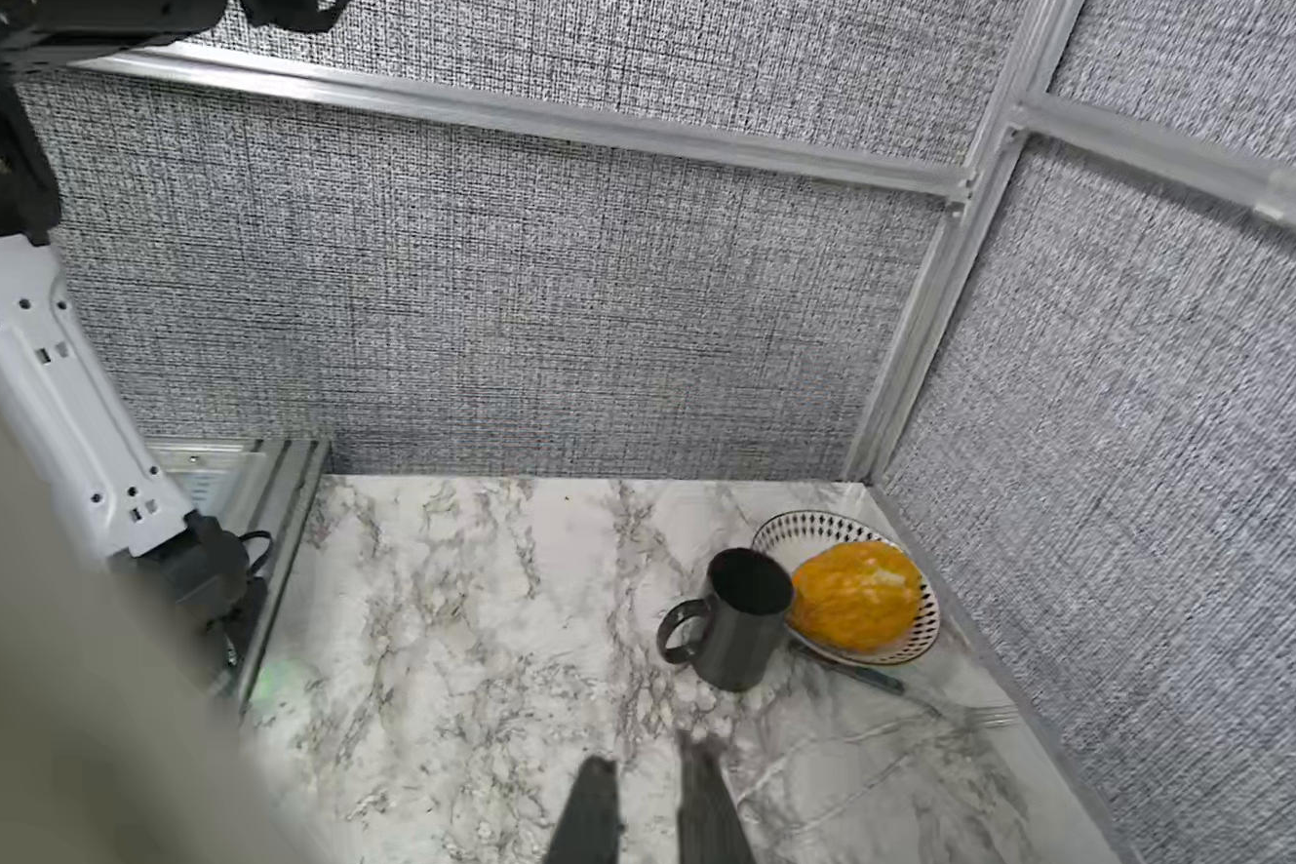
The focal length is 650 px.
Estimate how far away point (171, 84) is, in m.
0.58
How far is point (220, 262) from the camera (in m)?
0.67
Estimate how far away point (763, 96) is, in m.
0.69
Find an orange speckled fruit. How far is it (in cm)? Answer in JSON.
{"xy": [852, 610], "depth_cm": 64.5}
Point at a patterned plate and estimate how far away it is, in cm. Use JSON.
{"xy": [811, 524], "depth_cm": 78.9}
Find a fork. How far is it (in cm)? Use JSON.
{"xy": [985, 715], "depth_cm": 64.4}
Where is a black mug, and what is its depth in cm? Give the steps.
Pixel: (737, 619)
Edges: (697, 674), (770, 556)
Span in pixels = sqrt((770 - 697)^2 + (674 - 556)^2) = 139 px
True span: about 12.3 cm
Depth = focal length * true span / span in pixels = 650 * 12.3 / 139 = 57.5 cm
